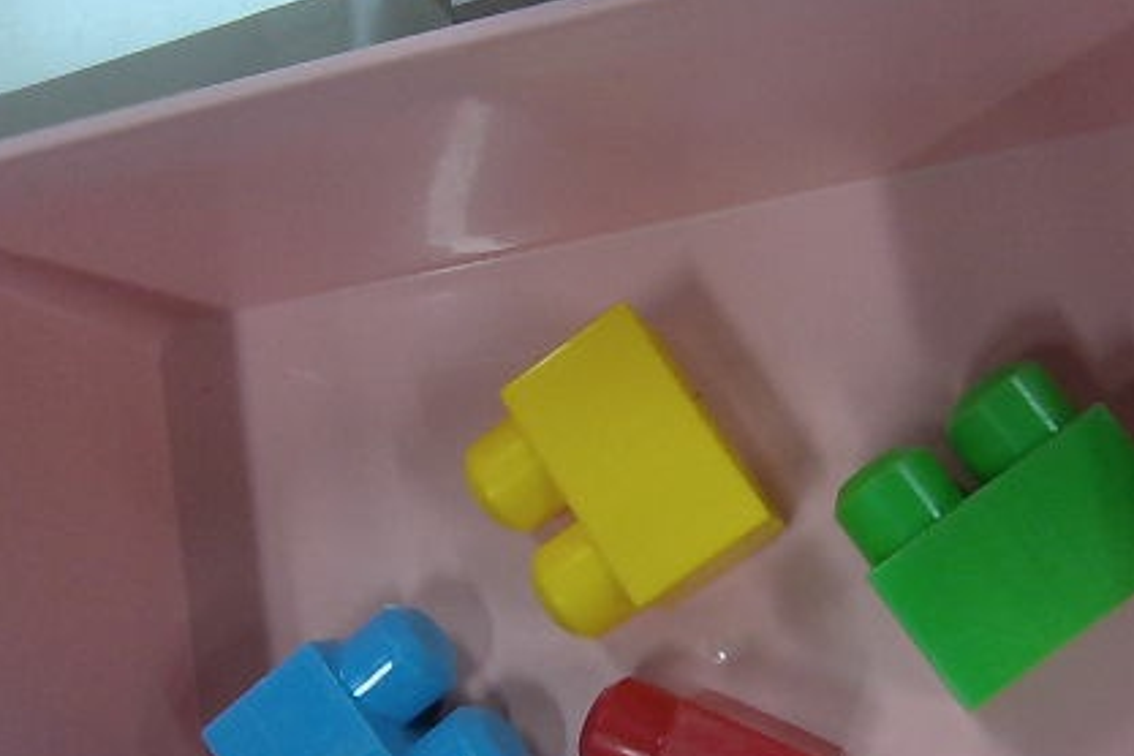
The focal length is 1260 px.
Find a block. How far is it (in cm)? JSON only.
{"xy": [605, 439], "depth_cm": 29.6}
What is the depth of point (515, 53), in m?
0.239
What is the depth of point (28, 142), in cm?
25.2
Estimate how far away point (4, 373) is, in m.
0.299
